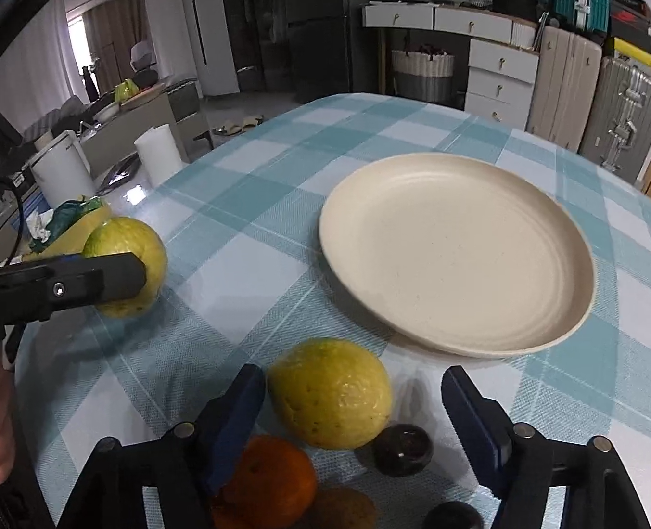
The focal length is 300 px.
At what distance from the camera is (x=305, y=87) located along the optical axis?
6.125ft

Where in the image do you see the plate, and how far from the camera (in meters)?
(456, 252), 0.189 meters

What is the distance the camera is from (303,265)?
20.2cm

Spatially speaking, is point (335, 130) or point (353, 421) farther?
point (335, 130)

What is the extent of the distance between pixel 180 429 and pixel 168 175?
54.4 cm

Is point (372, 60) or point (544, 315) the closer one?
point (544, 315)

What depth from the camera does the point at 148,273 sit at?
0.12 m

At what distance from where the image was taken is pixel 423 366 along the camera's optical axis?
0.14 metres

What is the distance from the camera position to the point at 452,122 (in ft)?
1.24

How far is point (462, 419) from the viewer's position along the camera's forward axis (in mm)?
81

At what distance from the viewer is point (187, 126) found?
4.503ft

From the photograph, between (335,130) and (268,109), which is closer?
(335,130)

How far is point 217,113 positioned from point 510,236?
2674mm

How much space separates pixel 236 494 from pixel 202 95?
359.5cm

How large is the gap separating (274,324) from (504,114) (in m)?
1.60

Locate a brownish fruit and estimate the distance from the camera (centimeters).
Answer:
(343, 517), 7.9 centimeters

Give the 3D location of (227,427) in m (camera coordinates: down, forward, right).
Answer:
(0.045, 0.071, -0.029)

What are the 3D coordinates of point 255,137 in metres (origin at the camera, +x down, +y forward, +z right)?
(-0.184, 0.391, -0.102)

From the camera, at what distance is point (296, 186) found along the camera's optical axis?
27.6 centimetres
